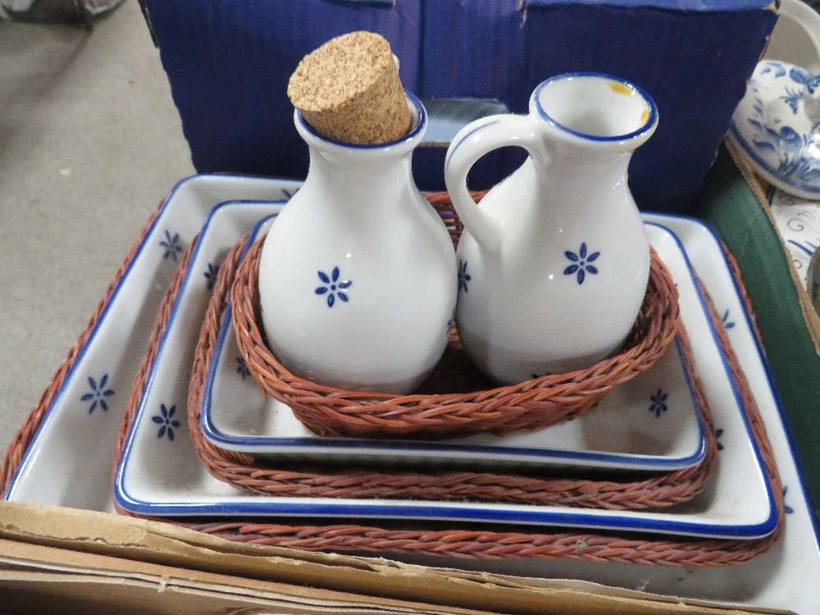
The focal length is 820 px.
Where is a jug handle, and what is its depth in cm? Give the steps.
Pixel: (471, 152)
Endpoints: (466, 226), (507, 113)
Apparent size = √((507 - 466)² + (226 - 113)²) = 120 px
Actual size ≈ 5.0 cm
Depth = focal length · actual size / apparent size = 820 · 5.0 / 120 = 34.2 cm
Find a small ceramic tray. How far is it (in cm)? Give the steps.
Pixel: (198, 493)
Endpoints: (129, 434), (759, 458)
Apparent size = √((759 - 129)² + (458 - 434)²) = 630 px
Actual size ≈ 31.2 cm
Depth = focal length · actual size / apparent size = 820 · 31.2 / 630 = 40.6 cm
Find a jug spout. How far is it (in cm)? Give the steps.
Pixel: (594, 114)
Endpoints: (530, 104), (656, 124)
Apparent size = √((656 - 530)² + (124 - 104)²) = 128 px
Actual size ≈ 5.5 cm
Depth = focal length · actual size / apparent size = 820 · 5.5 / 128 = 35.2 cm
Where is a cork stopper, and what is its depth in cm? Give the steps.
Pixel: (352, 90)
Endpoints: (304, 57), (409, 129)
Apparent size = √((409 - 304)² + (129 - 57)²) = 127 px
Actual size ≈ 4.9 cm
Depth = focal length · actual size / apparent size = 820 · 4.9 / 127 = 31.6 cm
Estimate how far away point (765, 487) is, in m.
0.39
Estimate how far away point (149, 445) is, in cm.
40.8
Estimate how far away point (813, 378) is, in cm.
44.5
